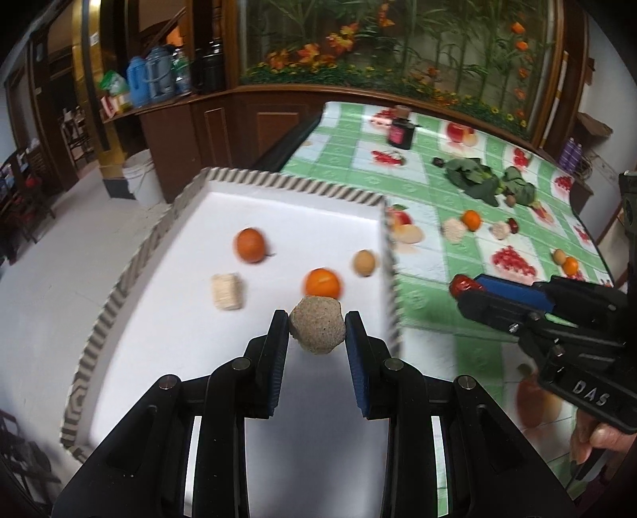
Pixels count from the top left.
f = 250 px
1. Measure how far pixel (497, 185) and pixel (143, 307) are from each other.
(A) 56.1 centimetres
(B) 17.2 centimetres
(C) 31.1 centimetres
A
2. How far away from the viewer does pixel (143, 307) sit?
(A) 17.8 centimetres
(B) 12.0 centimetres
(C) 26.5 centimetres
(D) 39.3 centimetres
A
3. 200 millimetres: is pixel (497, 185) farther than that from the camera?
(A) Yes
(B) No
A
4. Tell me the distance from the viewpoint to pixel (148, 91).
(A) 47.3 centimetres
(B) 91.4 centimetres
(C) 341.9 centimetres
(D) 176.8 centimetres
B
